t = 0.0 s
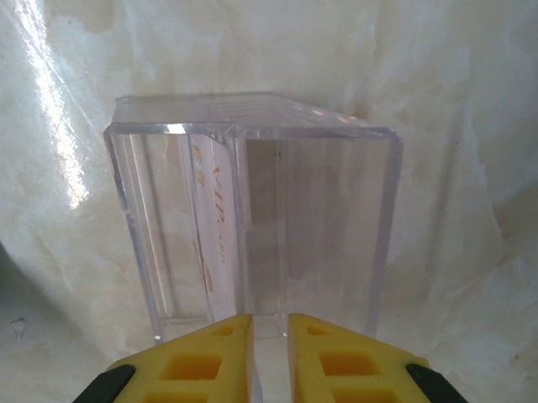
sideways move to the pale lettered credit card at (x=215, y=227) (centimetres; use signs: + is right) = -2
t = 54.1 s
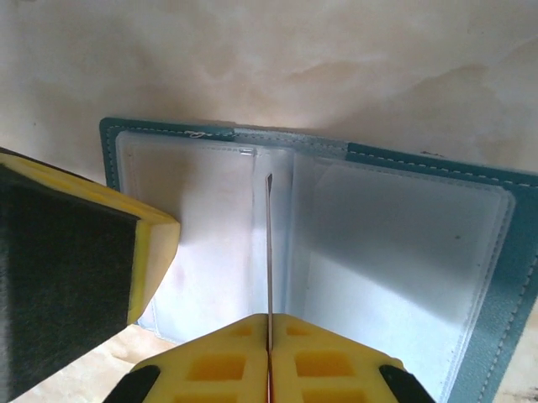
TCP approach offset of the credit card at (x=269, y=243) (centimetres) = 4
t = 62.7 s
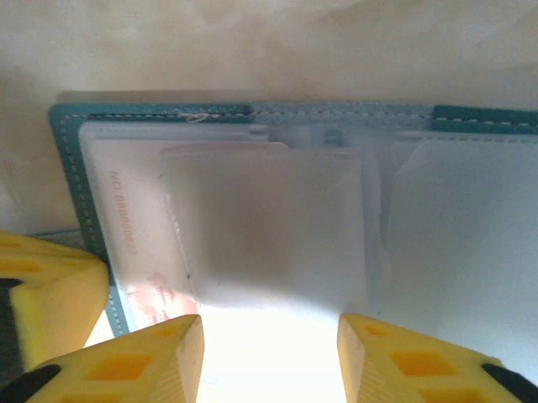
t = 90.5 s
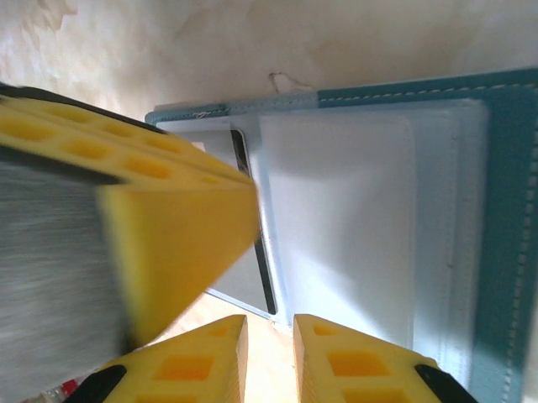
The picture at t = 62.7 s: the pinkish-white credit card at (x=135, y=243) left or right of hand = left
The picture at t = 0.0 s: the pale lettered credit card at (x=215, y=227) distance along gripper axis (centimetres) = 5
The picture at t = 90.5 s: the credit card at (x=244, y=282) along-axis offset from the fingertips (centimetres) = 7
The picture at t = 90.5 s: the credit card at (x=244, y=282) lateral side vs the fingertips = left
